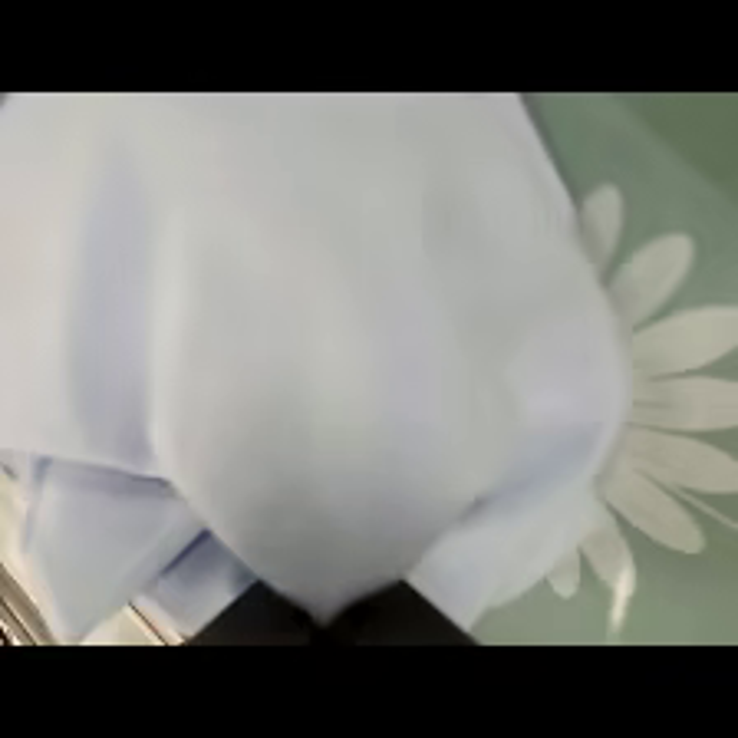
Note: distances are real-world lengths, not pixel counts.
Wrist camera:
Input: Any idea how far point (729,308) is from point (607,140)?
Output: approximately 4.8cm
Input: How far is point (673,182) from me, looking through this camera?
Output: approximately 17.3cm
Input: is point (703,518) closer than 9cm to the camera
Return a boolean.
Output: false
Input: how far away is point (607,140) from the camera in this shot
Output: approximately 18.0cm
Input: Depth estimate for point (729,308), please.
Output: approximately 17.2cm
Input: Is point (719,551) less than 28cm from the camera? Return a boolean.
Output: true
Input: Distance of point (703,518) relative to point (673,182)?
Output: approximately 8.3cm
